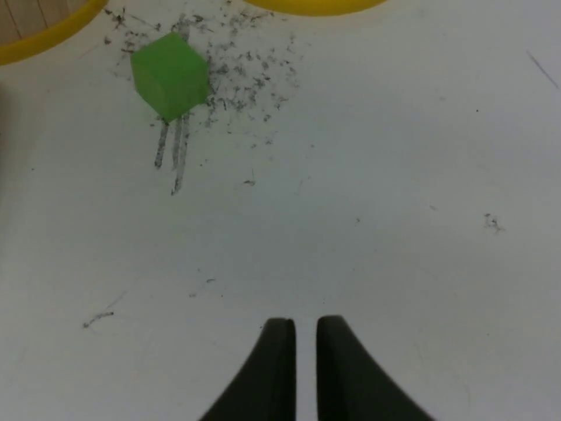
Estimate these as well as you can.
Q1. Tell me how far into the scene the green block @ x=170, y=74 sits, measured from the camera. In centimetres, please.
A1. Close to 32.4 cm.

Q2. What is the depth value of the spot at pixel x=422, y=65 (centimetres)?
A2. 40.2 cm or so.

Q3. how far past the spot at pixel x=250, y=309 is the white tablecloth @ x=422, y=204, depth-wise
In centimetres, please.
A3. 4.8 cm.

